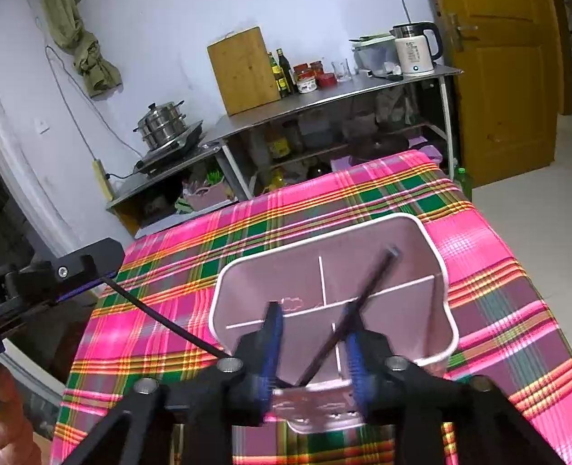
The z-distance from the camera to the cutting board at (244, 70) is 131 cm.
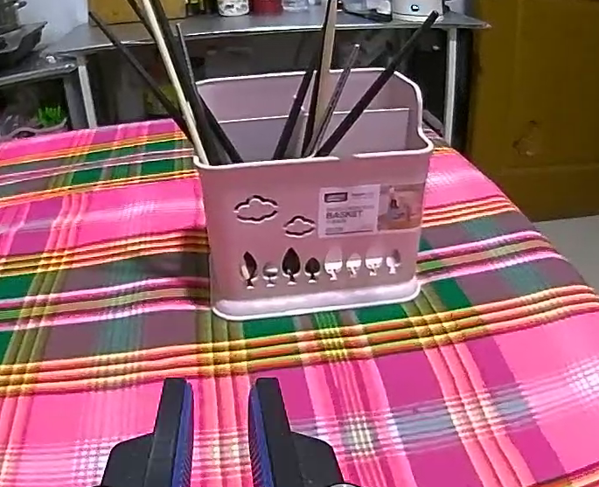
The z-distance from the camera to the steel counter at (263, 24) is 135 cm.
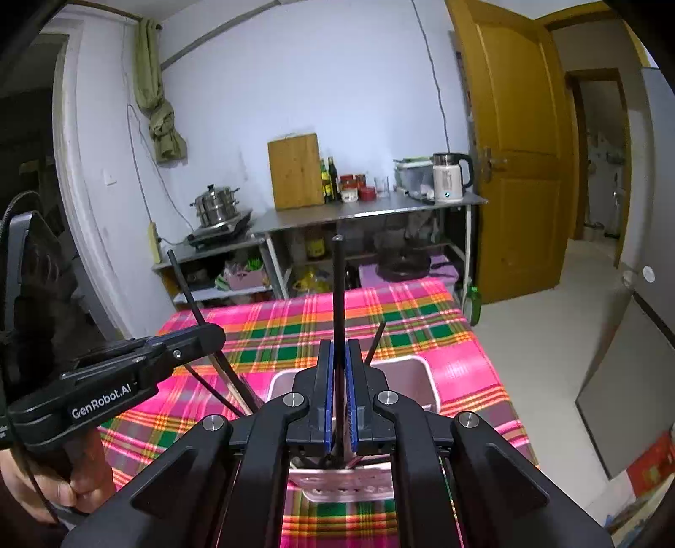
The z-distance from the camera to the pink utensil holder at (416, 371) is 23 cm.
